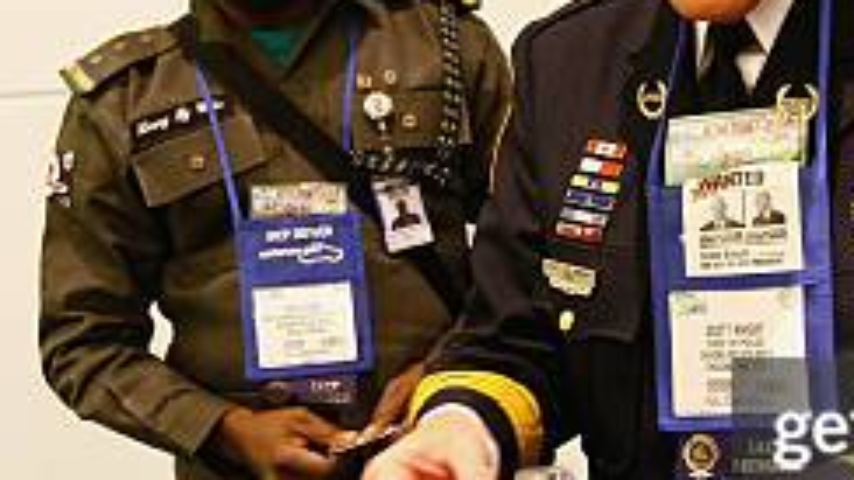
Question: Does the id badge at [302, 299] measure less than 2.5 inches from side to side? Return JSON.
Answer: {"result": false}

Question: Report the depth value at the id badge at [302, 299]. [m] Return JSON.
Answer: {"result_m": 1.359}

